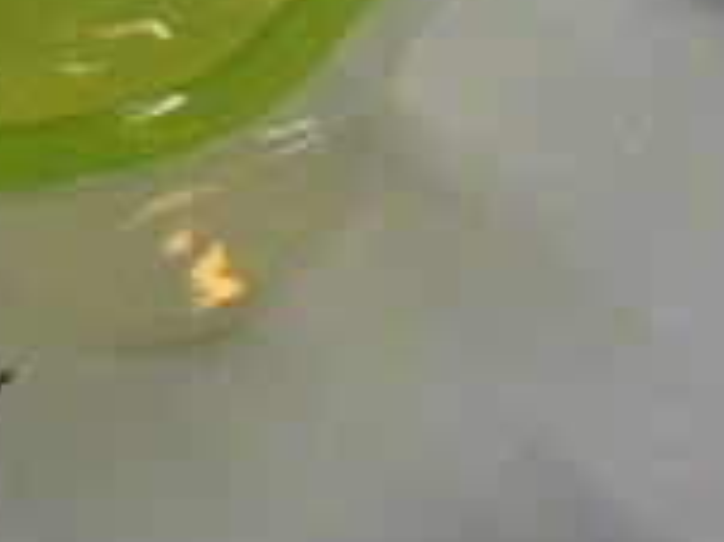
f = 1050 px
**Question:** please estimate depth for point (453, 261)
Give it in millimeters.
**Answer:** 163

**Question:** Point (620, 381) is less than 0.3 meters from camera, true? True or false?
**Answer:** True.

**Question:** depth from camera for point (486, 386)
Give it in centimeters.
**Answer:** 15.1

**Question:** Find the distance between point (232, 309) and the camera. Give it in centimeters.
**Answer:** 16.1

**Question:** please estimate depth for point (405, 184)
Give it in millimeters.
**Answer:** 172

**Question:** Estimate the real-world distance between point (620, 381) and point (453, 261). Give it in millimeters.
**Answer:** 31

